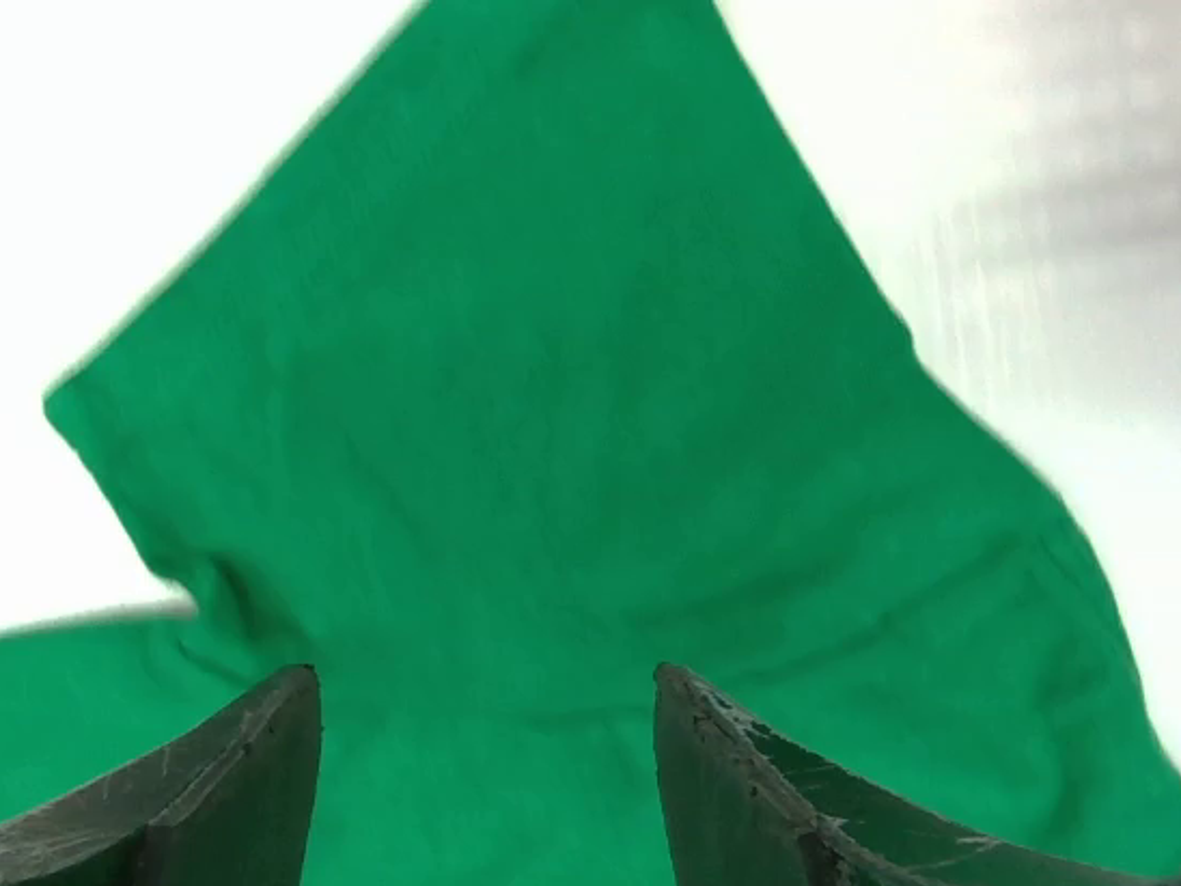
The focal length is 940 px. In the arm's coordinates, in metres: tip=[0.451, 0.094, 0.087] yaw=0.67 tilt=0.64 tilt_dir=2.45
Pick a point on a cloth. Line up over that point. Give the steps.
Cloth: pixel (522, 436)
Spot straight below the gripper: (533, 590)
Gap right in the image ~ -0.003 m
Gap up in the image ~ 0.035 m
Image right, in the arm's axes = (cos(yaw), sin(yaw)) = (cos(0.67), sin(0.67)) = (0.784, 0.621)
Image up, in the arm's axes = (-sin(yaw), cos(yaw)) = (-0.621, 0.784)
Move = gap right * image right + gap up * image up = -0.003 * (0.784, 0.621) + 0.035 * (-0.621, 0.784) = (-0.024, 0.026) m
Goal = tip + move = (0.451, 0.094) + (-0.024, 0.026) = (0.427, 0.120) m
Length of the move = sqrt((-0.024)**2 + 0.026**2) = 0.035 m
Already lined up (within 0.02 m)? 0.035 >= 0.02, so no
